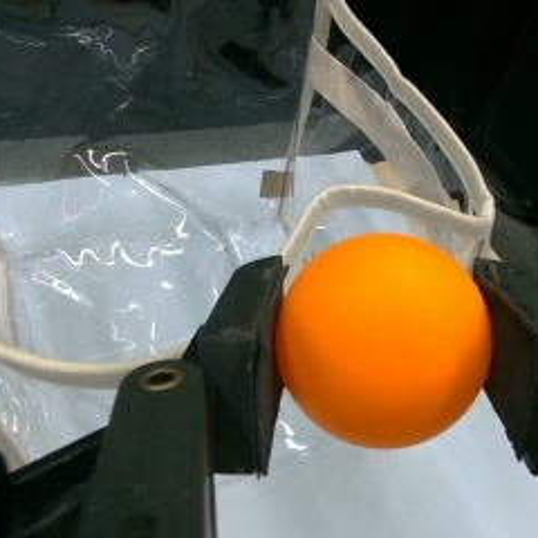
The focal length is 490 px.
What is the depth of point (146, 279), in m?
0.36
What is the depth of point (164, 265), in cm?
37.4
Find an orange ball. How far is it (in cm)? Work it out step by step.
Position in the image: (382, 323)
Edges: (383, 234), (383, 447)
Span in pixels = 447 - 234 = 213 px
Actual span ≈ 4.0 cm
Distance from the camera = focal length * actual span / span in pixels = 490 * 4.0 / 213 = 9.2 cm
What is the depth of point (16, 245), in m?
0.36
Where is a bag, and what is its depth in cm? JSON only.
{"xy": [144, 142], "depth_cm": 37.7}
